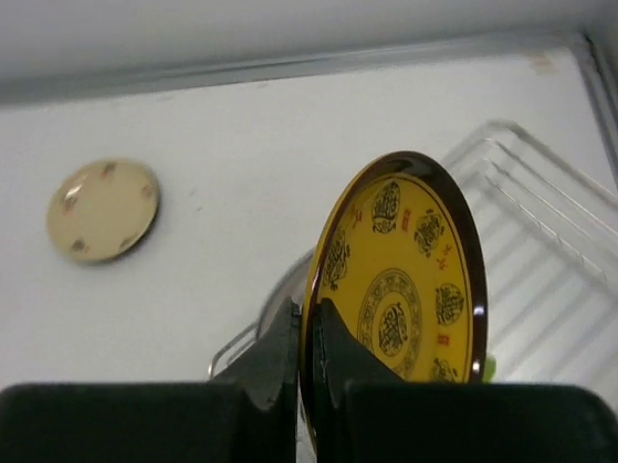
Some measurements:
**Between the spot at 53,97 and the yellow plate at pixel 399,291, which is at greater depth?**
Given the spot at 53,97 and the yellow plate at pixel 399,291, the farther one from the lens is the spot at 53,97.

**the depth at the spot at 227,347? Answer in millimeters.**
From the viewpoint of this photo, the spot at 227,347 is 499 millimeters away.

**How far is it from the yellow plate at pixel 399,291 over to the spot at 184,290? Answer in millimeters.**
Between the yellow plate at pixel 399,291 and the spot at 184,290, the distance is 394 millimeters.

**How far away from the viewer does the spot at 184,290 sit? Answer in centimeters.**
The depth of the spot at 184,290 is 53.2 centimeters.

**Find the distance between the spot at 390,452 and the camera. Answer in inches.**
The spot at 390,452 sits 1.2 inches from the camera.

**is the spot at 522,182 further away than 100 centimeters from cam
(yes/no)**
no

